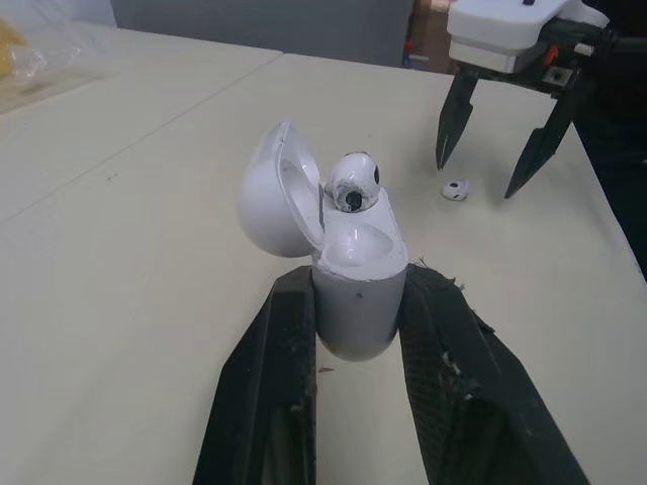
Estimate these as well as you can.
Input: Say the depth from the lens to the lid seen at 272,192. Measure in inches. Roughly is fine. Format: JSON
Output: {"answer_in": 3}
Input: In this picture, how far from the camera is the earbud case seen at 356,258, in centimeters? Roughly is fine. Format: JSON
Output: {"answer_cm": 8}
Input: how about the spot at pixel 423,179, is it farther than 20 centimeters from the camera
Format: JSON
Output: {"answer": true}
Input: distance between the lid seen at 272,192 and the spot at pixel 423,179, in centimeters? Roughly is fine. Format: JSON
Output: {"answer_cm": 26}
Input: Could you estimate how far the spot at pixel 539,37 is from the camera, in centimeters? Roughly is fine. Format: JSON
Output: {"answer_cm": 20}
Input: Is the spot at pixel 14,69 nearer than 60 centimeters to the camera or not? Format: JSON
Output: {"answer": true}
